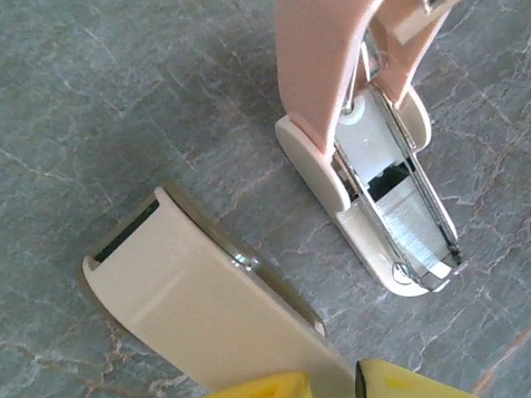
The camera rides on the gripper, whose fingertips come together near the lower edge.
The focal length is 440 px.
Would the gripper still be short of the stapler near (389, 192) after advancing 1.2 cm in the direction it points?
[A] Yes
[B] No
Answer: A
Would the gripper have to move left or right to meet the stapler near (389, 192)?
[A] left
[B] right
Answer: B
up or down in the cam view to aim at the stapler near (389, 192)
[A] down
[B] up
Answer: B
